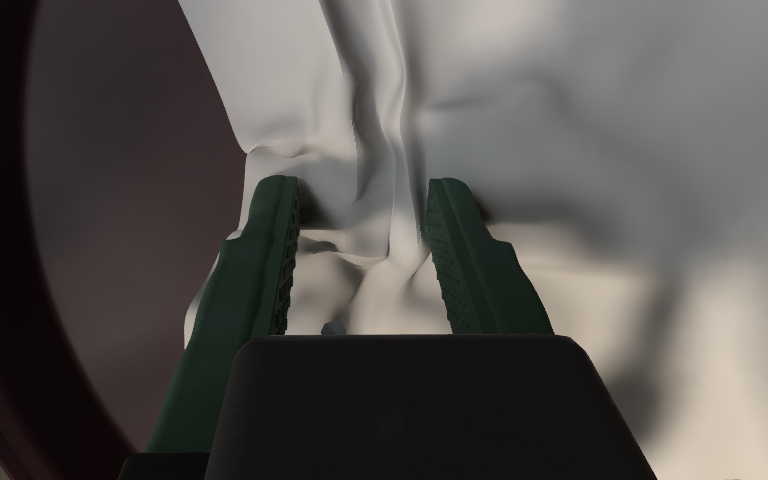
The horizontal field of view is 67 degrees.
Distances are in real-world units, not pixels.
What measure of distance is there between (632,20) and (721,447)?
0.464 ft

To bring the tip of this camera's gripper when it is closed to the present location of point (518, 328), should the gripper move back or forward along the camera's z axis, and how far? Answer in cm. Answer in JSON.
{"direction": "back", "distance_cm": 6.4}

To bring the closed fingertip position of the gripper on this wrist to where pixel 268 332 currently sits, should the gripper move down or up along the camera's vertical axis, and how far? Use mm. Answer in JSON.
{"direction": "down", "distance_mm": 27}

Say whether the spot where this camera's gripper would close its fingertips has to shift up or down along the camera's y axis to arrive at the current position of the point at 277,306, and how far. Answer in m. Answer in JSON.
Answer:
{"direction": "down", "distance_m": 0.024}

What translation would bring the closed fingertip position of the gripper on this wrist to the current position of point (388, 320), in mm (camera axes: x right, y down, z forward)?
(7, 34, 2)

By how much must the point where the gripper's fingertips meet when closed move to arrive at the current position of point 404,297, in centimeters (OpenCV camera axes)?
(1.2, 2.8, 0.3)

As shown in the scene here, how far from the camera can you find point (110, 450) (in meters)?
0.174

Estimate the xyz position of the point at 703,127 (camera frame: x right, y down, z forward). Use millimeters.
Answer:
(96, -34, 173)

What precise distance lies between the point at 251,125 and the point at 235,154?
0.011 m

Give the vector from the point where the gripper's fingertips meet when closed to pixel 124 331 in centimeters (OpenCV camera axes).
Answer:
(-7.1, 3.8, 0.4)

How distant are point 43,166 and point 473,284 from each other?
126 mm

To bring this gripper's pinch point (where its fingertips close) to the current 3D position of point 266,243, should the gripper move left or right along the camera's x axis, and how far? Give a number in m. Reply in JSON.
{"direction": "left", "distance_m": 0.020}

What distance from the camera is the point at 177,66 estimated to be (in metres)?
0.160

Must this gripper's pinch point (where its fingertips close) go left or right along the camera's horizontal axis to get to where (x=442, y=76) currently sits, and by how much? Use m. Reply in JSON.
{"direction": "right", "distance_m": 0.023}

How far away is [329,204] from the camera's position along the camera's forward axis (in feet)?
0.535

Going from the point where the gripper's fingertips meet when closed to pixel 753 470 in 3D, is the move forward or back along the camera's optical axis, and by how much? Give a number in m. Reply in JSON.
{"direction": "forward", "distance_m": 0.027}

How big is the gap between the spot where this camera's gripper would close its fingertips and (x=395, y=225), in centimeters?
1.1

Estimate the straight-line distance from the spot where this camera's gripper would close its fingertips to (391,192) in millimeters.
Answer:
9

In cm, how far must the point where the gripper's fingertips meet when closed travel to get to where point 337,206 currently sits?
0.9

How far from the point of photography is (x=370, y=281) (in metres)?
0.173
